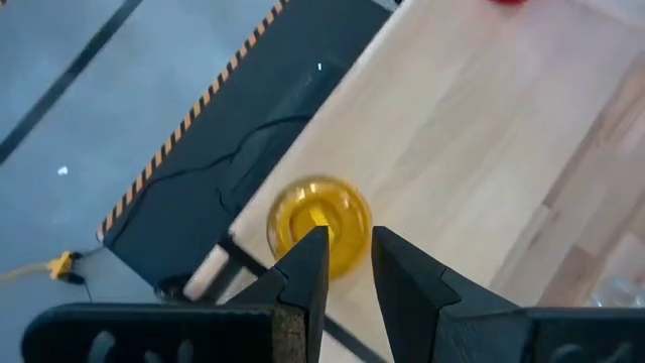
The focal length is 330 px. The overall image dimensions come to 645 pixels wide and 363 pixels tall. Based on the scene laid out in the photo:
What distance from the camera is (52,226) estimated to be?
1.336 meters

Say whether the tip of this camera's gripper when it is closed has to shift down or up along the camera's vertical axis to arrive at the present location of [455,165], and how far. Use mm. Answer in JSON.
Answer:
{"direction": "up", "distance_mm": 35}

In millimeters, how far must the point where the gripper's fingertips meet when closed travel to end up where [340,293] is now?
177

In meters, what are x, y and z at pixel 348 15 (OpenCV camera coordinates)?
(0.101, -0.723, 1.393)

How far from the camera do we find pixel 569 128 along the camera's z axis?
282 millimetres

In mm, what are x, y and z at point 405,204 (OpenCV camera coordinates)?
(69, 17, 280)

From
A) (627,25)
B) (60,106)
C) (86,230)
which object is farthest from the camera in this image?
(60,106)

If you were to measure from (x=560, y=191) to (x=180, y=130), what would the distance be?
1322 millimetres

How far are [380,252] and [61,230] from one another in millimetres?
1666

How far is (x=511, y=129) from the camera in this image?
285 mm

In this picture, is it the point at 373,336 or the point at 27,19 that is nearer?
the point at 373,336

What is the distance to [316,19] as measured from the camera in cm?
139.8

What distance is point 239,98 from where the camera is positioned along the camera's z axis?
1.355m

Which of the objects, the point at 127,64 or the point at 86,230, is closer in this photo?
the point at 86,230

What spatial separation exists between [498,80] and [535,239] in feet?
0.747

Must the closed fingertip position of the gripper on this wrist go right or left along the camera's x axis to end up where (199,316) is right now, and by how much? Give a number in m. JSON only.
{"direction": "left", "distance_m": 0.023}

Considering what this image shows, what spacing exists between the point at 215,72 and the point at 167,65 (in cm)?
22.1

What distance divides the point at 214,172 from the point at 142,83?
0.550 meters

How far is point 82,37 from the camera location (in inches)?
58.20

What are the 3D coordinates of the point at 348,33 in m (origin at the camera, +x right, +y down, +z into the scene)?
(0.100, -0.637, 1.376)

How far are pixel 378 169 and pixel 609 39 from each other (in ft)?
0.791

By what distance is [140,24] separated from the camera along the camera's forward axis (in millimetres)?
1467

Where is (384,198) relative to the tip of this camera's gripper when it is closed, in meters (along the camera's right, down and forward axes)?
(0.042, -0.007, 0.172)

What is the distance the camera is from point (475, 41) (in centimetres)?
29.9

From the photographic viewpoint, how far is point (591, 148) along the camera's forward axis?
0.421m

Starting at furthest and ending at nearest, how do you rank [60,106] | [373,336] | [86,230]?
[60,106]
[86,230]
[373,336]

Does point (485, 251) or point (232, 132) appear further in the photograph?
point (232, 132)
